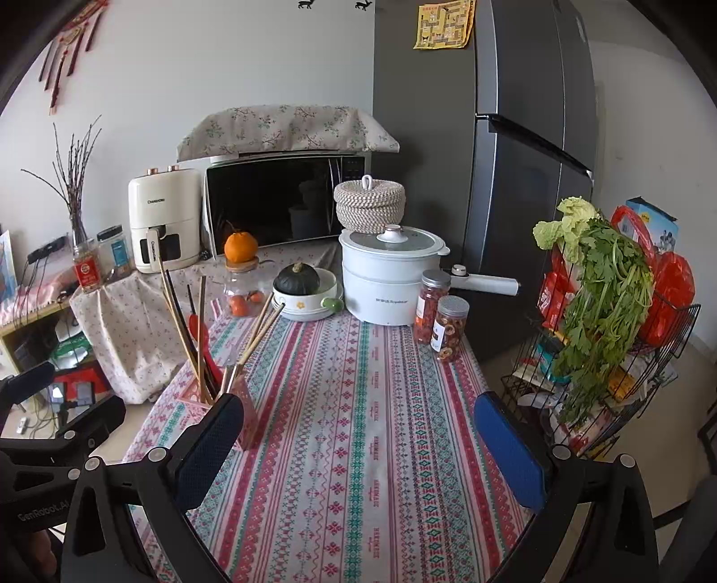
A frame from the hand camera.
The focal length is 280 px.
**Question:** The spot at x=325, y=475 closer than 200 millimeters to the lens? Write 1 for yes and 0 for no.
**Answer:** 0

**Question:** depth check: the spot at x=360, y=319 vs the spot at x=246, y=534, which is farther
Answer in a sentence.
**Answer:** For the spot at x=360, y=319 versus the spot at x=246, y=534, the deeper object is the spot at x=360, y=319.

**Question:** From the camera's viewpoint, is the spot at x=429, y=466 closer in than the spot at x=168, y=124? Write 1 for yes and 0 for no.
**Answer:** 1

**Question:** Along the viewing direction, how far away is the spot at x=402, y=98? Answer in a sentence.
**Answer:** Looking through the camera, the spot at x=402, y=98 is about 707 millimeters away.

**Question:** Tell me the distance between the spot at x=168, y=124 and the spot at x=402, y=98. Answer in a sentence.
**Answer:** From the spot at x=168, y=124 to the spot at x=402, y=98 it is 810 millimeters.

